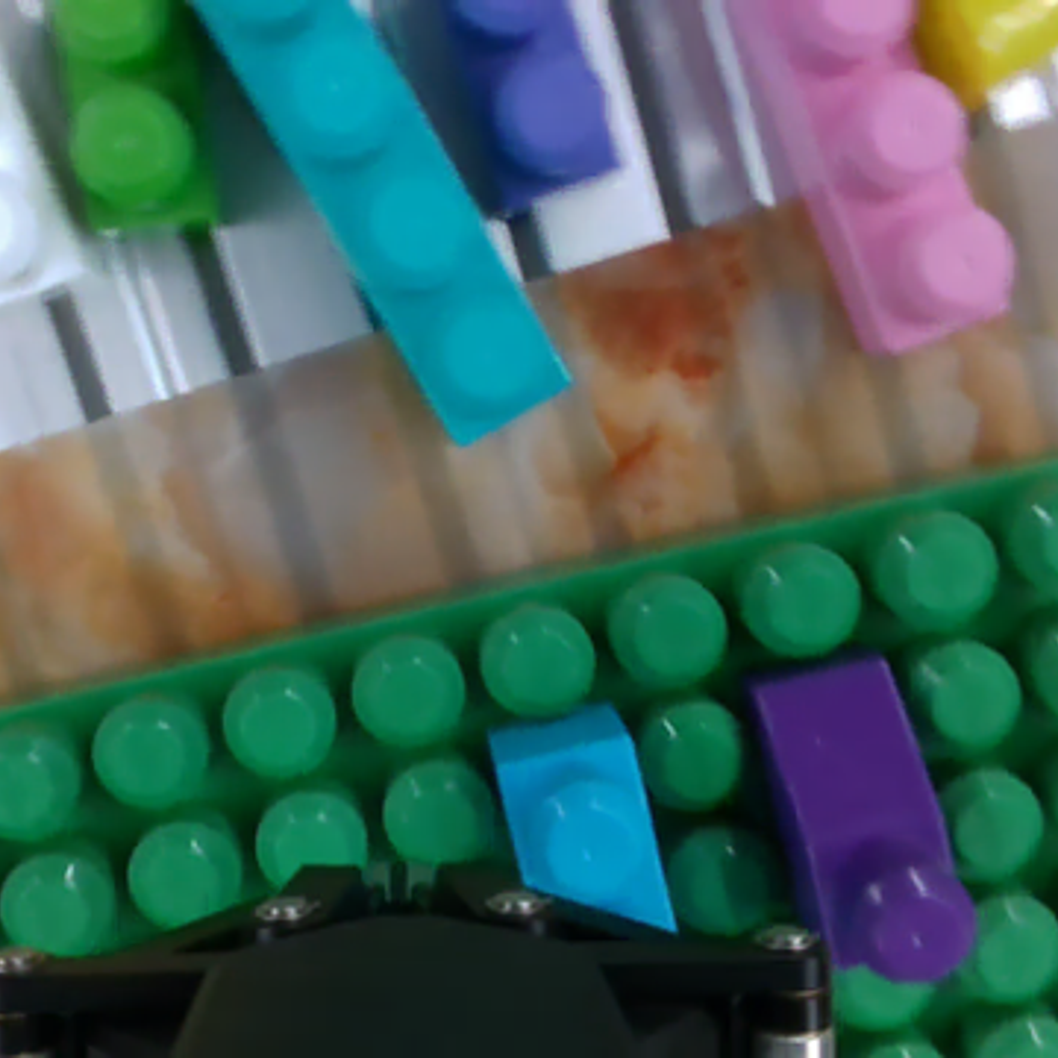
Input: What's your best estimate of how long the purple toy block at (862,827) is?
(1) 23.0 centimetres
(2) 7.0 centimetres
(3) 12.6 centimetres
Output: 2
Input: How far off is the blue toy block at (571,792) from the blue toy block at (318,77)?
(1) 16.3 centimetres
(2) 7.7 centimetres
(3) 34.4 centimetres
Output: 1
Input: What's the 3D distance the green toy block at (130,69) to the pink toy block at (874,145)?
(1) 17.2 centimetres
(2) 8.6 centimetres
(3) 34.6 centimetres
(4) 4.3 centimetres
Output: 1
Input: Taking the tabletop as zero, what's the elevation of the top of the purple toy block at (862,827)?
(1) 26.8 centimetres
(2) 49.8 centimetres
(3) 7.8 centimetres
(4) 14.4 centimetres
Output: 3
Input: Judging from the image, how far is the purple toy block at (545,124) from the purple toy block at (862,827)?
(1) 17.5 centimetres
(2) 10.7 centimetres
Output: 1
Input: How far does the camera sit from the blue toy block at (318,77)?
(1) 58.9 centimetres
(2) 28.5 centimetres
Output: 2
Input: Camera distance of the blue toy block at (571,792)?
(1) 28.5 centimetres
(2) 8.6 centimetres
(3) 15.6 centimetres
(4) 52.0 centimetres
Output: 1
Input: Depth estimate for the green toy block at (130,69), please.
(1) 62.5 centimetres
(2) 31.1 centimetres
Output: 2
